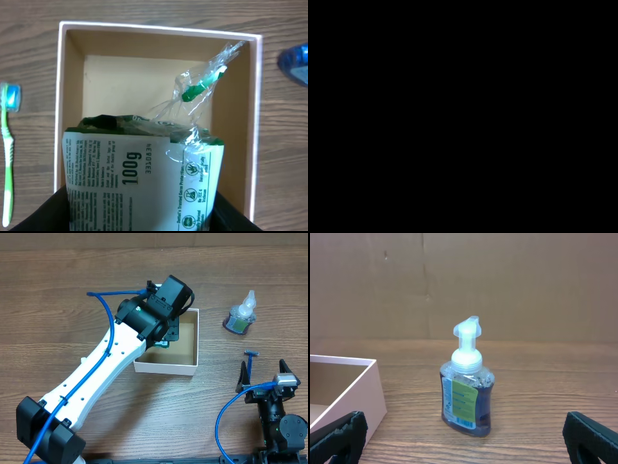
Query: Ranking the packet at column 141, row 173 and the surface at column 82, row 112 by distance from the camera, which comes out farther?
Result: The surface at column 82, row 112
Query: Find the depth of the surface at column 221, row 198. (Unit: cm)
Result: 7.6cm
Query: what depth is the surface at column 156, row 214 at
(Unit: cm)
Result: 7.0cm
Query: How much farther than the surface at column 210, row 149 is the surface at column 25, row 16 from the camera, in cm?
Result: 20.0cm
